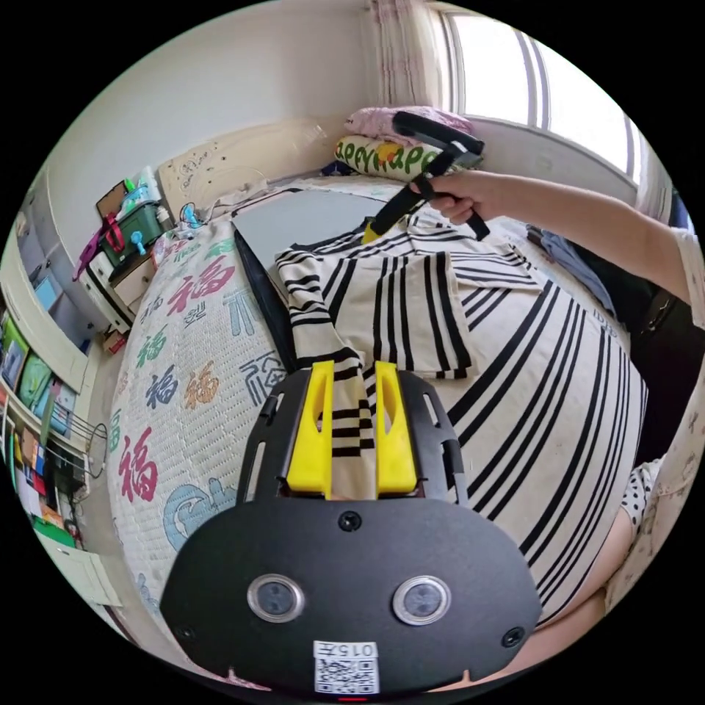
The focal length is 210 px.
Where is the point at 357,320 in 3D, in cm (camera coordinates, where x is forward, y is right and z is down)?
(27.9, 0.3, -5.3)

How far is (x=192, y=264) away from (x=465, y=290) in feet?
2.83

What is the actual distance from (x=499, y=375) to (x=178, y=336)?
567mm

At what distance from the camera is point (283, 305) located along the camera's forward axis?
330 mm

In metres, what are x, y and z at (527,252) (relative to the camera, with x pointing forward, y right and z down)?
(0.428, 0.509, -0.314)

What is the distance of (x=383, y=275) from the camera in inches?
12.94

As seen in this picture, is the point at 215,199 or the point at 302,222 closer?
the point at 302,222

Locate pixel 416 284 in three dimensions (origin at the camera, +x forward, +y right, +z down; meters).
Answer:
(0.301, 0.095, -0.116)

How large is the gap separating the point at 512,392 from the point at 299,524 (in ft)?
0.82

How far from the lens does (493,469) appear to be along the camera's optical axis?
15.6cm

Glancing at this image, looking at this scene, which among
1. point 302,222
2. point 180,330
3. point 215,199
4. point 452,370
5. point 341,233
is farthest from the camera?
point 215,199

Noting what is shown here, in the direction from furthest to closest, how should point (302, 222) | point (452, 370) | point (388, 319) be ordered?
point (302, 222), point (388, 319), point (452, 370)

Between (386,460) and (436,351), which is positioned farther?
(436,351)

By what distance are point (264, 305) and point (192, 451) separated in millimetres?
261

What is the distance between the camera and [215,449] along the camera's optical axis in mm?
210

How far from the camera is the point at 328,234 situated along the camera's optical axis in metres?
0.47

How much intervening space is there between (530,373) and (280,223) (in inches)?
31.03

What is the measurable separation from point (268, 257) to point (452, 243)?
433mm

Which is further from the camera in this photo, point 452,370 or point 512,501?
point 452,370

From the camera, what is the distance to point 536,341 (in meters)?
0.23

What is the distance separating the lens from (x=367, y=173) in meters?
1.22

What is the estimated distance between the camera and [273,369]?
268 millimetres

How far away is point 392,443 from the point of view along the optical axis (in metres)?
0.07
